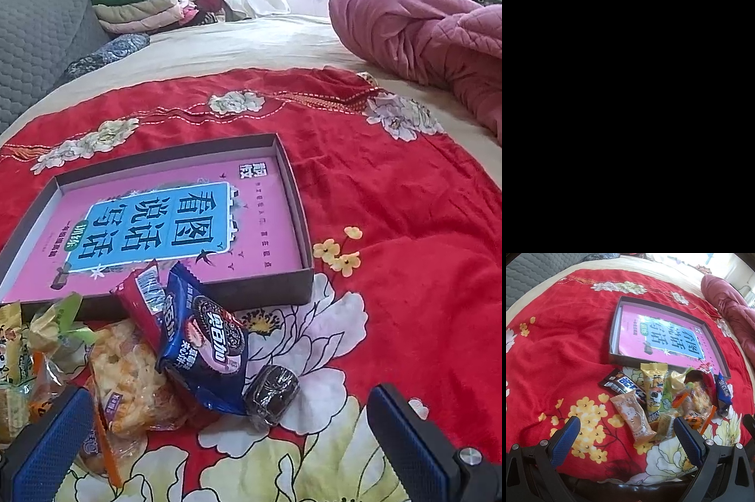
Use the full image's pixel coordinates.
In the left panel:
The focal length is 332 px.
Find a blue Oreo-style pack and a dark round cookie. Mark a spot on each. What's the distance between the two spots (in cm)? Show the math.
Blue Oreo-style pack: at (204, 346), depth ≈ 17.2 cm
Dark round cookie: at (273, 394), depth ≈ 17.7 cm
Gap across the image ≈ 4.7 cm
Depth gap = 17.7 - 17.2 = 0.5 cm
Total distance = sqrt(gap across the image^2 + depth gap^2) = sqrt(4.7^2 + 0.5^2) = 4.7 cm
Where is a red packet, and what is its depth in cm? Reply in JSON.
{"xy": [139, 302], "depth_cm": 20.1}
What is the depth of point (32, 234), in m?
0.337
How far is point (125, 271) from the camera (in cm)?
28.2
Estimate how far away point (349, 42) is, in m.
0.604
